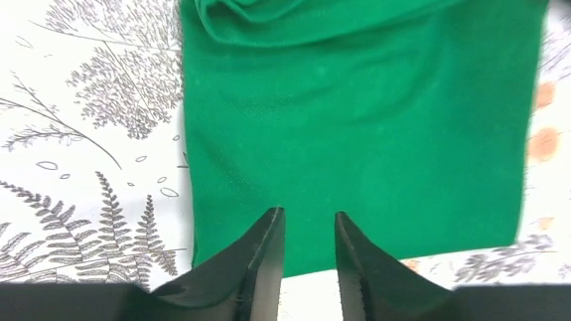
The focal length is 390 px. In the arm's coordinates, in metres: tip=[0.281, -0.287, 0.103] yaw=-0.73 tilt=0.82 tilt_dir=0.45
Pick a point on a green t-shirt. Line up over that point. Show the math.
Green t-shirt: at (357, 99)
Spot straight below the gripper: (257, 187)
Error right in the image ≈ 0.061 m
Error up in the image ≈ 0.049 m
Image right, in the arm's axes = (cos(yaw), sin(yaw)) = (cos(-0.73), sin(-0.73)) = (0.745, -0.667)
Image up, in the arm's axes = (-sin(yaw), cos(yaw)) = (0.667, 0.745)
Move = error right × image right + error up × image up = 0.061 × (0.745, -0.667) + 0.049 × (0.667, 0.745) = (0.078, -0.004) m
Goal = tip + move = (0.281, -0.287) + (0.078, -0.004) = (0.359, -0.291) m
Length of the move = √(0.078² + (-0.004)²) = 0.078 m
Already lined up (within 0.02 m)? 0.078 ≥ 0.02, so no
